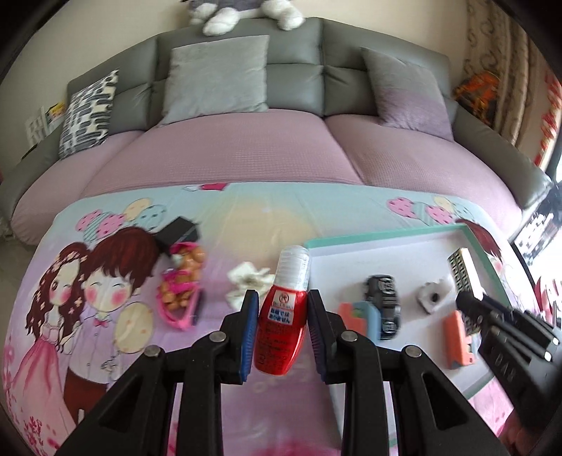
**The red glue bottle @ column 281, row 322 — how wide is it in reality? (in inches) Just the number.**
1.0

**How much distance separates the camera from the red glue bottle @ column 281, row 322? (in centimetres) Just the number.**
10.7

